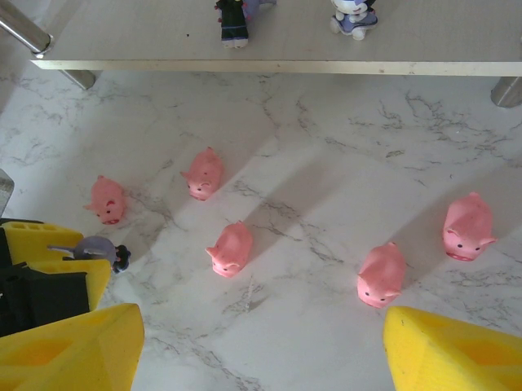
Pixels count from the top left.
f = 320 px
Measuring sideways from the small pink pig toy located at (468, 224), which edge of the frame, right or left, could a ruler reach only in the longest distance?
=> left
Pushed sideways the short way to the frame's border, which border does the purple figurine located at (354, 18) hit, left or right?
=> right
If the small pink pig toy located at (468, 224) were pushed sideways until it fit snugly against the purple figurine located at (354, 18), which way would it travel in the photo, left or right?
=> left
